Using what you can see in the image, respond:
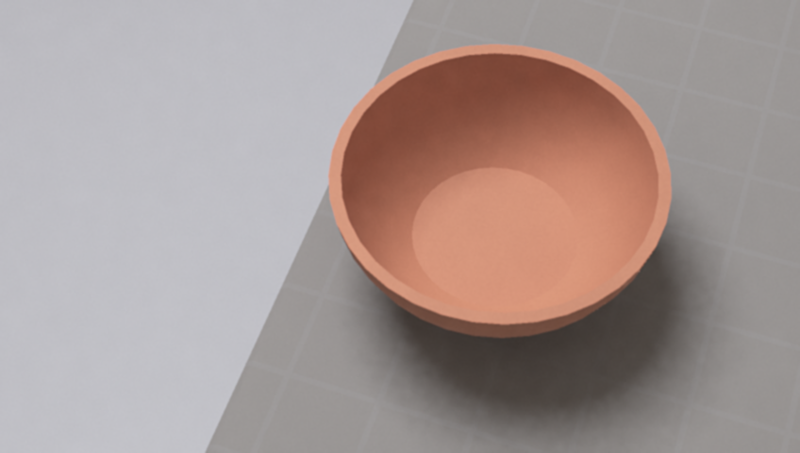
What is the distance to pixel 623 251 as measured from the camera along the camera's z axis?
1.104 feet

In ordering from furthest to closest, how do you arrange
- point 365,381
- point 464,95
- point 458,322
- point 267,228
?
point 267,228 → point 464,95 → point 365,381 → point 458,322

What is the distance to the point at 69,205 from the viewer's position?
4.804 feet

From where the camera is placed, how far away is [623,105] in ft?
1.12

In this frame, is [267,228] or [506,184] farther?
[267,228]

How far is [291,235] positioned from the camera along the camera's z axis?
1438 mm

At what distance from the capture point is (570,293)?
339 mm

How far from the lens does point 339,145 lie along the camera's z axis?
0.34m

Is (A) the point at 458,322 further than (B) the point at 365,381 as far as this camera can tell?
No

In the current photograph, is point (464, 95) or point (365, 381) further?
point (464, 95)

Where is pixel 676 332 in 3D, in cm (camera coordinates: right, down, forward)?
(6.9, 2.7, 34.1)

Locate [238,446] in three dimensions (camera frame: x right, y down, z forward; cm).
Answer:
(-3.9, 5.3, 32.6)

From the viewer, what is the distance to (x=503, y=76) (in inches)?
14.07

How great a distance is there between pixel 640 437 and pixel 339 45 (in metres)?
1.29

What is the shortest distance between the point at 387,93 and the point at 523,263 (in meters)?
0.06

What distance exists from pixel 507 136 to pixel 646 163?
0.140ft

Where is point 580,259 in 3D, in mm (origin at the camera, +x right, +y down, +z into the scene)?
(46, 8, 348)

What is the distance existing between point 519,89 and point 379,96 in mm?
39

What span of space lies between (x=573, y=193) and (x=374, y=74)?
1213 mm

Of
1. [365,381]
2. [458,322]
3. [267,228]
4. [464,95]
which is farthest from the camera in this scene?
[267,228]

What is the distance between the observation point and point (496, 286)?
0.34 metres

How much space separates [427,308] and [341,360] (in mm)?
38

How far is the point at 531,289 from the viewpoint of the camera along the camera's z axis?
344 mm
